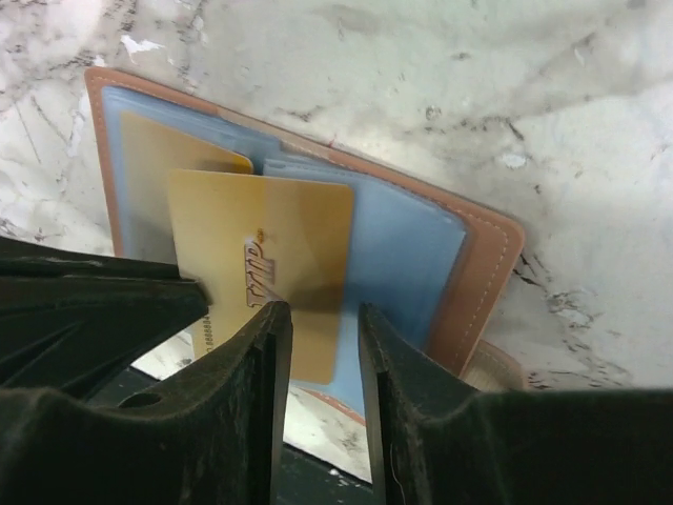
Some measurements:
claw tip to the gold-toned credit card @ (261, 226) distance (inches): 1.4
